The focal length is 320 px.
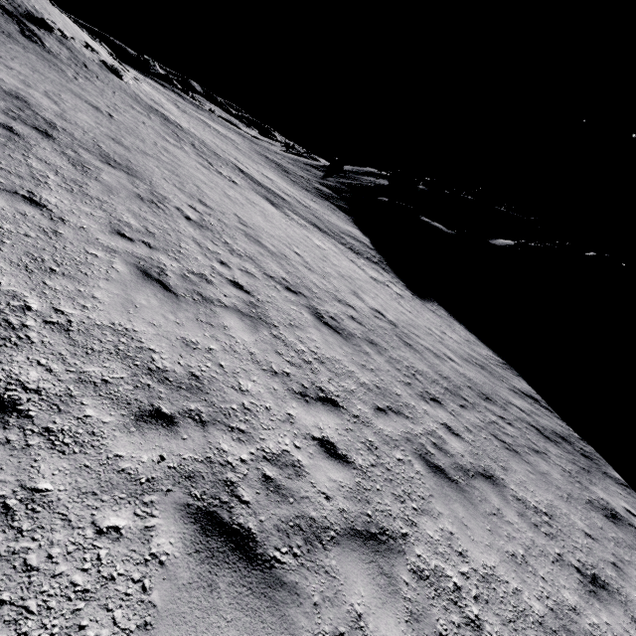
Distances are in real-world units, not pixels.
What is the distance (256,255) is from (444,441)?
22.7ft

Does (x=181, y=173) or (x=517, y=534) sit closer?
(x=517, y=534)

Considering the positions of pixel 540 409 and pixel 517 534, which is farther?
pixel 540 409

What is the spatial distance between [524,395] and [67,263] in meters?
17.0

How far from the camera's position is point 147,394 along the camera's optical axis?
3.50 meters

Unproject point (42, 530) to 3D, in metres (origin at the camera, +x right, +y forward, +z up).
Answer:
(-1.87, 2.16, -1.44)

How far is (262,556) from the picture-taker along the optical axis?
282cm

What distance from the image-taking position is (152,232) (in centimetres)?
676

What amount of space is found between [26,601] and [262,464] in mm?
2057

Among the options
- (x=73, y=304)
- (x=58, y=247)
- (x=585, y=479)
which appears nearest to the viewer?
(x=73, y=304)

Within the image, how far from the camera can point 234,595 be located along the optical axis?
2.48 metres

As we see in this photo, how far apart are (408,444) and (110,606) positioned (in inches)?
190

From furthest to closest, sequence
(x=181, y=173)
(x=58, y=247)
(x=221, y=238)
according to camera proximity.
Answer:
(x=181, y=173), (x=221, y=238), (x=58, y=247)

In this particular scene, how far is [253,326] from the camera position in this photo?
6.02 metres

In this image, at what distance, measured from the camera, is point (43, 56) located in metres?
14.5

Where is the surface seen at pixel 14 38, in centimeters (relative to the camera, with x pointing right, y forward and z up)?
(-1328, 1391, 1223)

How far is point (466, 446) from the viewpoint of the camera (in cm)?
714

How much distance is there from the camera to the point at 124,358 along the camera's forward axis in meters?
3.71

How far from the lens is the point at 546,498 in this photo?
23.8 feet

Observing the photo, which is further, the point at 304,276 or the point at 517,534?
the point at 304,276

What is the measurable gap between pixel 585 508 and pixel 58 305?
11760 millimetres

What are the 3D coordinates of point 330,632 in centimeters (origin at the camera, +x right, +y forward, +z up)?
(10, 265, -262)

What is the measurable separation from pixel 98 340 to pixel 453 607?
5.02 metres
